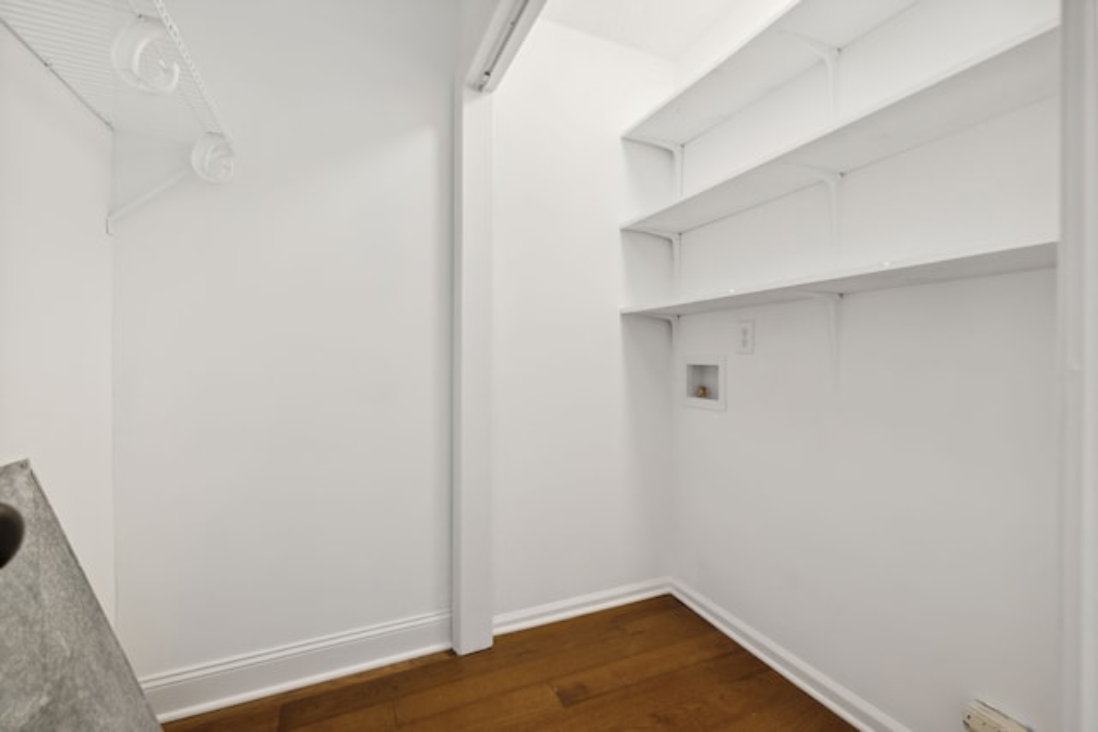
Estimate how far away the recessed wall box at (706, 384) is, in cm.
216.4
